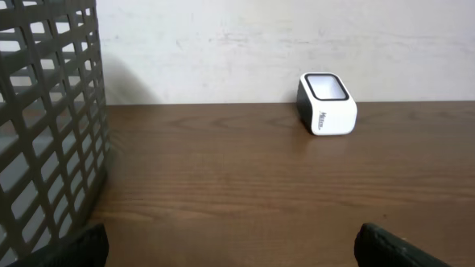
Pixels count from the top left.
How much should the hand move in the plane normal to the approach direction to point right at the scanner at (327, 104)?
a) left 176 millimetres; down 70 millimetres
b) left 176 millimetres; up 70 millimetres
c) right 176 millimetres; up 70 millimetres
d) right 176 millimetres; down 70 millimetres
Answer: d) right 176 millimetres; down 70 millimetres
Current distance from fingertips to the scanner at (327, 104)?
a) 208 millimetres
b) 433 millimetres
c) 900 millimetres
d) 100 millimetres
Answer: b) 433 millimetres
